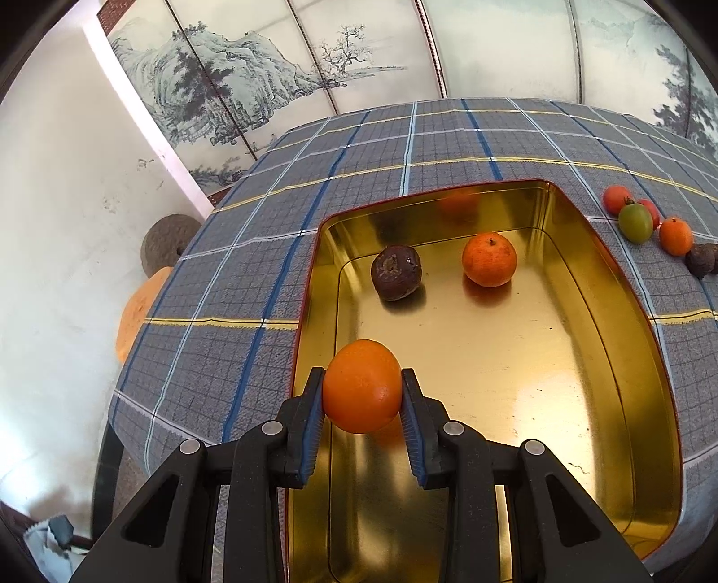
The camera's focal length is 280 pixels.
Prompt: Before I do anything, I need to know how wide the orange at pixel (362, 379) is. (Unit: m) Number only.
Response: 0.03

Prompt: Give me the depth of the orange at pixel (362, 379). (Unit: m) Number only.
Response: 0.10

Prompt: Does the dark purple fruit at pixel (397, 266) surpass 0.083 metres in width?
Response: No

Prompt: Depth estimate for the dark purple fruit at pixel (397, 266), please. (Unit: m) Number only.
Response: 0.18

